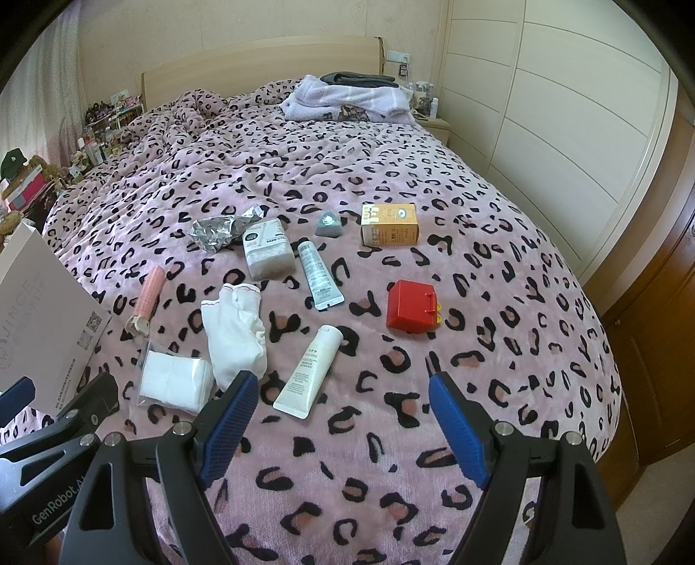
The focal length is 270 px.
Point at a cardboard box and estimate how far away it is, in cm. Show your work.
Position in the image: (387, 224)
Edges: (361, 225), (418, 224)
Apparent span = √((418 − 361)² + (225 − 224)²) = 57 px
Real span ≈ 7.9 cm
Distance from the camera = focal length × real span ÷ apparent span = 270 × 7.9 ÷ 57 = 37.4 cm
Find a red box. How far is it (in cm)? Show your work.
Position in the image: (411, 310)
Edges: (411, 332), (415, 282)
Apparent span = √((415 − 411)² + (332 − 282)²) = 50 px
Real span ≈ 6.0 cm
Distance from the camera = focal length × real span ÷ apparent span = 270 × 6.0 ÷ 50 = 32.4 cm
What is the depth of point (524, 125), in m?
0.821
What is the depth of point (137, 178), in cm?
57.5
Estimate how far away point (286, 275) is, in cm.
35.9
